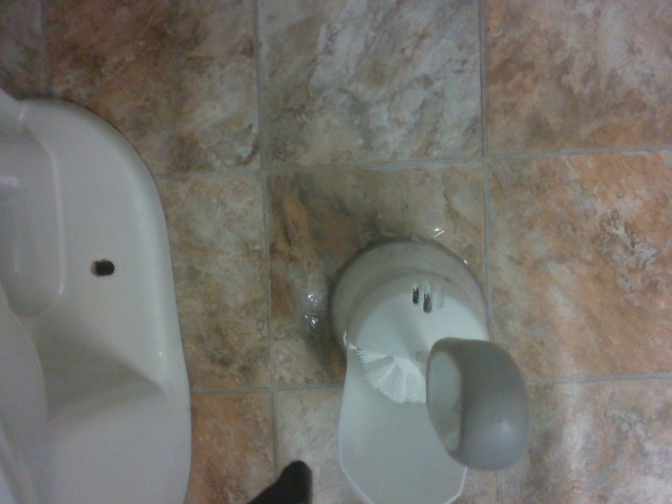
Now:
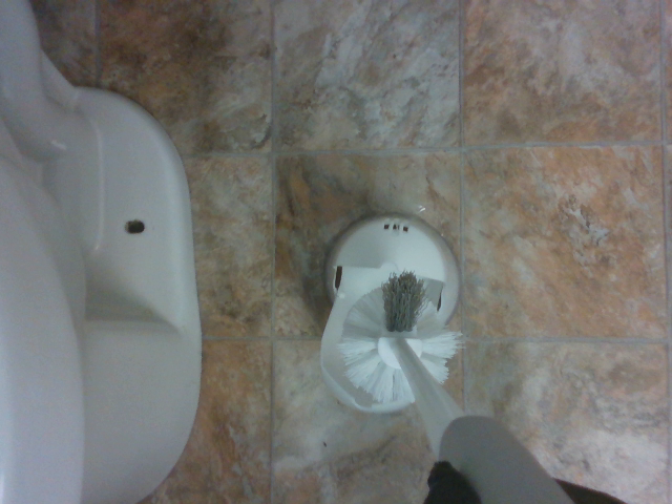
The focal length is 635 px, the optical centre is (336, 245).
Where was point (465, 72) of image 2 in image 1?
[487, 68]
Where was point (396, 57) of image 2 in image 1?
[405, 51]
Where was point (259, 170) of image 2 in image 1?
[247, 191]
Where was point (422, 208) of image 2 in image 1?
[440, 230]
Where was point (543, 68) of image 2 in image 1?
[579, 62]
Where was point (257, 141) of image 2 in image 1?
[243, 156]
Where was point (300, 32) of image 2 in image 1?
[289, 23]
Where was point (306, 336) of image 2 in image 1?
[311, 384]
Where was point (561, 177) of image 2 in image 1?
[602, 190]
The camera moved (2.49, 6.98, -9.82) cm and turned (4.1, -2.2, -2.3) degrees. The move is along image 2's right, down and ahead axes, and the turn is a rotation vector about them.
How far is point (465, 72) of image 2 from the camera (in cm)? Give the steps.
Same point in image 1: (487, 68)
Lens distortion: small
With the camera's turn undone = (487, 68) rotated by (-4.1, 2.2, 2.3) degrees = (516, 121)
Disparity in x = 516 − 465 = 51 px
Pixels from centre = 516 − 336 = 180 px
Depth = (focal length × move right − pixels from centre × move ahead) ÷ disparity = (635 × 2.49 − 180 × (-9.82)) ÷ 51 = (1581.15 − (-1767.6)) ÷ 51 = 3348.75 ÷ 51 = 65.7 cm
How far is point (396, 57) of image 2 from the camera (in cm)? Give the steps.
Same point in image 1: (405, 51)
Lens distortion: small
With the camera's turn undone = (405, 51) rotated by (-4.1, 2.2, 2.3) degrees = (435, 102)
Disparity in y = 102 − 57 = 45 px
Pixels from centre = 102 − 245 = -143 px
Depth = (focal length × move down − pixels from centre × move ahead) ÷ disparity = (635 × 6.98 − (-143) × (-9.82)) ÷ 45 = (4432.3 − 1404.26) ÷ 45 = 3028.04 ÷ 45 = 67.3 cm
